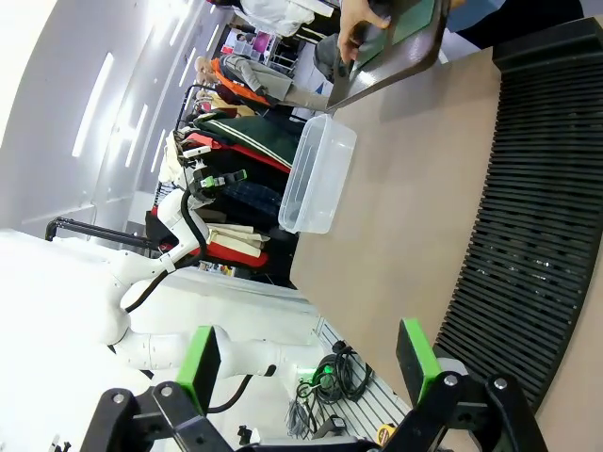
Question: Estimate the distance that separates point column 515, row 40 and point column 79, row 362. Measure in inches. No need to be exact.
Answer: 98

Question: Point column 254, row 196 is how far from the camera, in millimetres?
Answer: 2032

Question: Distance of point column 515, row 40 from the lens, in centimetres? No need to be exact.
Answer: 34

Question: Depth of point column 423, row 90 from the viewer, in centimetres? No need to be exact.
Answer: 62

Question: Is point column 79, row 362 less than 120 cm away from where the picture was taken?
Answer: No.

